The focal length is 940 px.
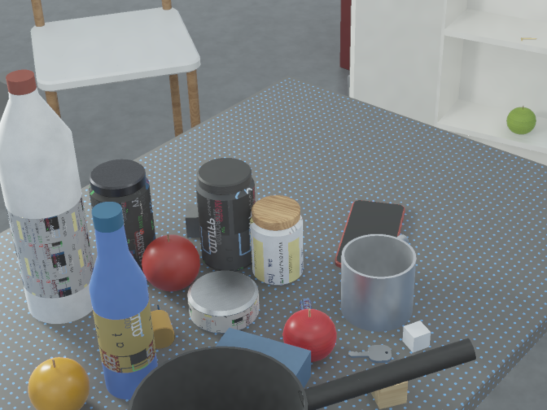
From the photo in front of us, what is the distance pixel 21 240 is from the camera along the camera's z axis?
1074 millimetres

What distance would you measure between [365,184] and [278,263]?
0.271 meters

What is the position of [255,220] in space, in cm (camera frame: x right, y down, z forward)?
(-2.2, 1.9, 114.5)

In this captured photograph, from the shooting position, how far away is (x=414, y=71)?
241.2cm

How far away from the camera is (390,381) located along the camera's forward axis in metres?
0.900

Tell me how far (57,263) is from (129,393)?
17.9cm

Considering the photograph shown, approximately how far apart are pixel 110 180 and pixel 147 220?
0.074 metres

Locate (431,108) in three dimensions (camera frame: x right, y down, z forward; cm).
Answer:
(42.2, -25.7, 252.4)

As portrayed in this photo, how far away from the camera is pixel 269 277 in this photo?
117.4 centimetres

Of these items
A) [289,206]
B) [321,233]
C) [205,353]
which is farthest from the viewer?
[321,233]

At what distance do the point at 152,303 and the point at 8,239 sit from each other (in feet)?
0.848

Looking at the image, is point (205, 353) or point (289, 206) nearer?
point (205, 353)

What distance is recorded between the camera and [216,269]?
1.207m

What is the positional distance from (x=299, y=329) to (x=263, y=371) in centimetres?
10.0

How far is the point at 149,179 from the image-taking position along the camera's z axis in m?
1.405

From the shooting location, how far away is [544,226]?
1277 millimetres

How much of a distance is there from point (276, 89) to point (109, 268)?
0.766m

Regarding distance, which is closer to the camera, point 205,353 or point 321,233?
point 205,353

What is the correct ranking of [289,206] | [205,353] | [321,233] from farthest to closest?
[321,233] → [289,206] → [205,353]

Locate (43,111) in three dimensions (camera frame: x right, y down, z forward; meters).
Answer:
(-0.249, -0.101, 1.012)

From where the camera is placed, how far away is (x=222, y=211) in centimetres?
115.2

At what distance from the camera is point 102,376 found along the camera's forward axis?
1.058 metres
